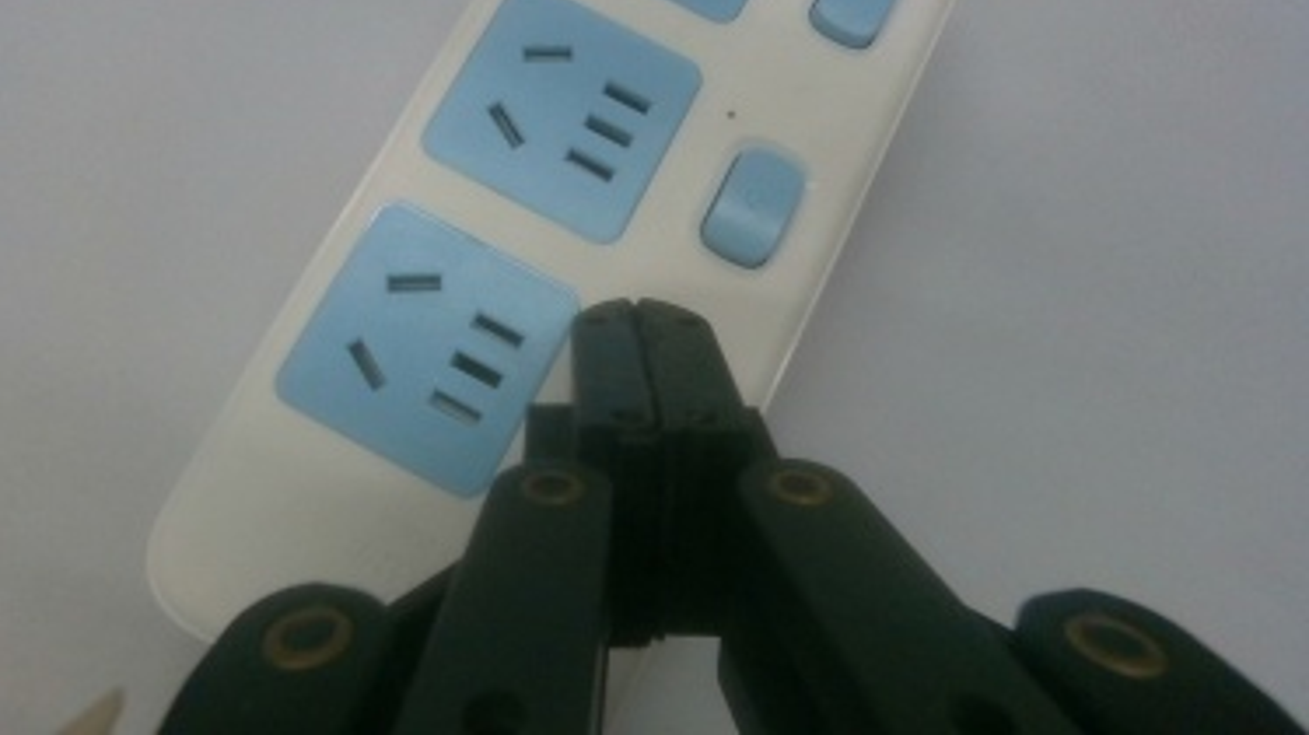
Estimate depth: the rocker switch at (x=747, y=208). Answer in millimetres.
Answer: 115 mm
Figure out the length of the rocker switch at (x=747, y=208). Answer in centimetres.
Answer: 1.8 cm
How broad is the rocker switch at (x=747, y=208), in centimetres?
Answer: 1.2 cm
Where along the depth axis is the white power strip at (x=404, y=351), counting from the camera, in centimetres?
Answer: 11.0 cm
